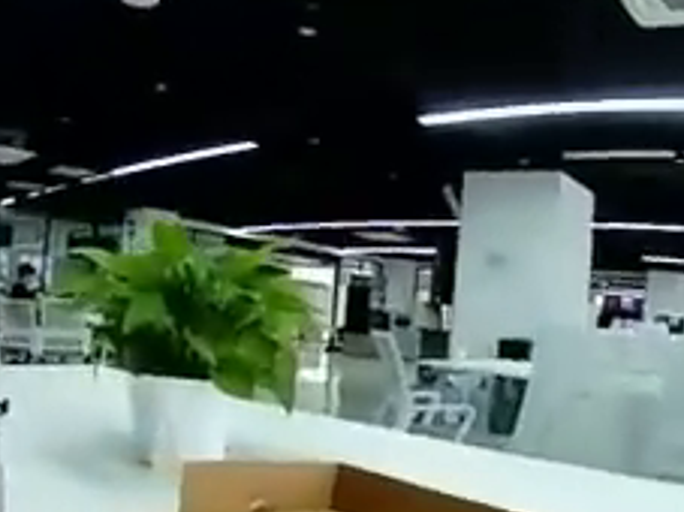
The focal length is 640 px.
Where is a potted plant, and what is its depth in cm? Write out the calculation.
Position in the image: (200, 326)
Opposite edges: (121, 366), (291, 281)
Size in the image = sqrt((291 - 121)^2 + (366 - 281)^2) = 190 px
Real size ≈ 25.4 cm
Depth = focal length * real size / size in the image = 640 * 25.4 / 190 = 85.6 cm
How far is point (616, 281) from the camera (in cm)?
480.0
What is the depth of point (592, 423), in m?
1.10
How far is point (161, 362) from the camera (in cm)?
79.0
